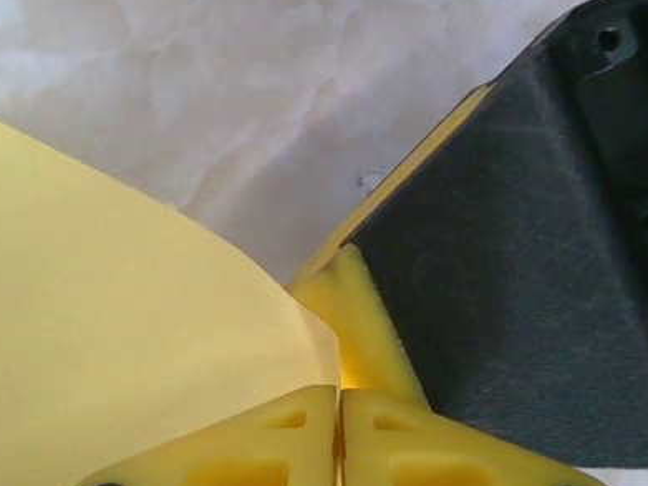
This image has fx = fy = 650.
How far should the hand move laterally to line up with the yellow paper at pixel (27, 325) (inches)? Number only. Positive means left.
2.4
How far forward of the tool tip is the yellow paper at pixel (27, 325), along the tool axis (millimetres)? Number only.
31
